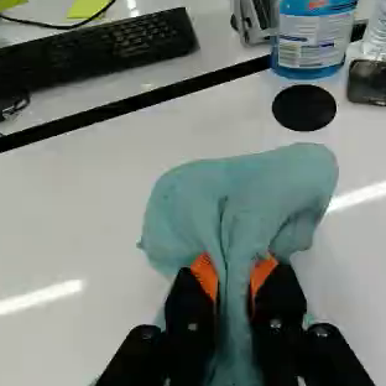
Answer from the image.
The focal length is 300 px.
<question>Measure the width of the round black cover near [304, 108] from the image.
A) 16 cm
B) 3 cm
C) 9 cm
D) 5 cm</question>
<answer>C)</answer>
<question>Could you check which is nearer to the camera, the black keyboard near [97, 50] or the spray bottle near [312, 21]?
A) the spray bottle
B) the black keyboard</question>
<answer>A)</answer>
